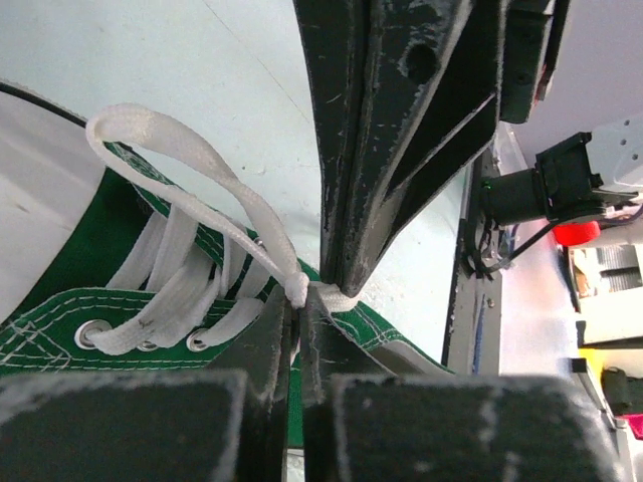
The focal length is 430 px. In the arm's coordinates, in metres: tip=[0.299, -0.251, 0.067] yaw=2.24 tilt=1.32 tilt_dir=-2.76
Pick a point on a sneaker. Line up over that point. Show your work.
Sneaker: at (60, 266)
Going straight down, the gripper lands at: (190, 312)
Offset right in the picture ≈ -0.069 m
Offset up in the picture ≈ 0.000 m
Picture right, in the arm's axes = (cos(yaw), sin(yaw)) = (cos(2.24), sin(2.24)) = (-0.620, 0.784)
Picture up, in the arm's axes = (-sin(yaw), cos(yaw)) = (-0.784, -0.620)
Move = offset right × picture right + offset up × picture up = -0.069 × (-0.620, 0.784) + 0.000 × (-0.784, -0.620) = (0.043, -0.054) m
Target = tip + move = (0.299, -0.251) + (0.043, -0.054) = (0.342, -0.305) m
Distance to move = √(0.043² + (-0.054)²) = 0.069 m
Lined up already (within 0.02 m)? 0.069 ≥ 0.02, so no
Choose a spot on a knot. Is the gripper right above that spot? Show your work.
Knot: at (296, 281)
Going straight down, the gripper lands at: (190, 312)
Offset right in the picture ≈ -0.016 m, ignoring height (the point only appears right of the landing spot because of the viewpoint)
Offset up in the picture ≈ -0.001 m
Picture right, in the arm's axes = (cos(yaw), sin(yaw)) = (cos(2.24), sin(2.24)) = (-0.620, 0.784)
Picture up, in the arm's axes = (-sin(yaw), cos(yaw)) = (-0.784, -0.620)
Move = offset right × picture right + offset up × picture up = -0.016 × (-0.620, 0.784) + (-0.001) × (-0.784, -0.620) = (0.011, -0.012) m
Target = tip + move = (0.299, -0.251) + (0.011, -0.012) = (0.310, -0.263) m
Distance to move = √(0.011² + (-0.012)²) = 0.016 m
Lined up (within 0.02 m)? 0.016 < 0.02, so yes
